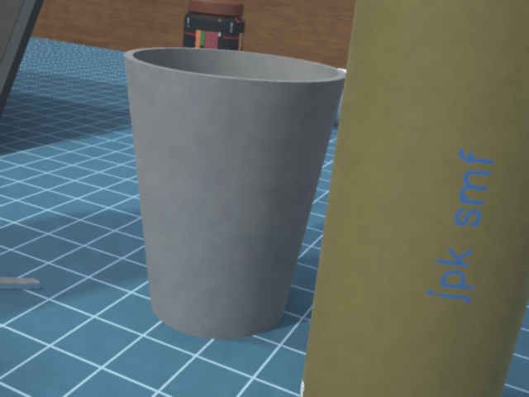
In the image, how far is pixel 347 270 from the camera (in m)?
0.135

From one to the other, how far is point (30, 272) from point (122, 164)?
0.550 ft

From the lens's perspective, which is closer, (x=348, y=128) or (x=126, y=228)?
(x=348, y=128)

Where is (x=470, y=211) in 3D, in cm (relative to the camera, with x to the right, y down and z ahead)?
(4.2, 0.3, 11.8)

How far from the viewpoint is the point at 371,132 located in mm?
124

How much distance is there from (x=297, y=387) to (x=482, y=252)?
0.100m

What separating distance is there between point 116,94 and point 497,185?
583 millimetres

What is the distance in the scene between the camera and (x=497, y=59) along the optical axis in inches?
4.24

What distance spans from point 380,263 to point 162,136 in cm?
9.3

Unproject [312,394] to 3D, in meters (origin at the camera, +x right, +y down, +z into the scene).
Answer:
(0.013, 0.052, 0.155)

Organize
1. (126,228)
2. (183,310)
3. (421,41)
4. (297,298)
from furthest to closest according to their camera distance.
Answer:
(126,228) → (297,298) → (183,310) → (421,41)

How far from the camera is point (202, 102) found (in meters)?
0.179

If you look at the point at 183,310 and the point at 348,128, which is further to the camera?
the point at 183,310

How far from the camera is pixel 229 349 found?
0.704 feet

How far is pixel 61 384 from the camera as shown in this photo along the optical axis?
18.8cm

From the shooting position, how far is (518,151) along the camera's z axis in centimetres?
11.4

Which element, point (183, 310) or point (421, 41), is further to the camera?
point (183, 310)

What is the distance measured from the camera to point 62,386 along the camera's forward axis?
187 mm

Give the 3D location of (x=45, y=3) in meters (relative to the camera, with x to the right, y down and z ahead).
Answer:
(-1.355, -1.201, 3.571)

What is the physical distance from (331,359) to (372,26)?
0.261 feet

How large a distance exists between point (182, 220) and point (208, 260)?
0.68 inches

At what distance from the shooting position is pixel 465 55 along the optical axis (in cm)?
10.9

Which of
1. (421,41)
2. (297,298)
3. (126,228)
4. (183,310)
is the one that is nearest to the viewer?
(421,41)
